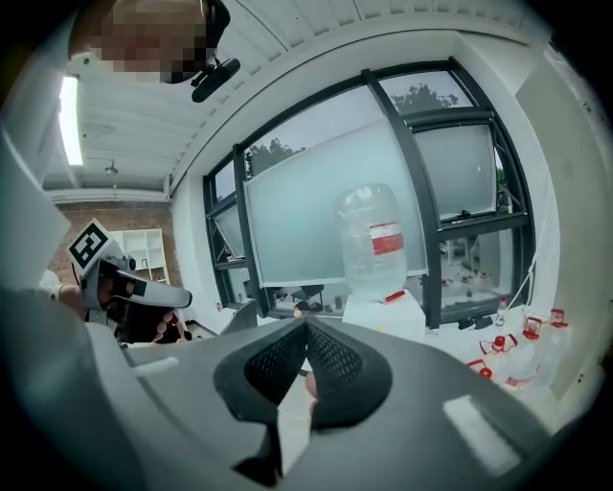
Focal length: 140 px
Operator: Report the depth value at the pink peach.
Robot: not found
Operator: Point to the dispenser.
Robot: (383,312)
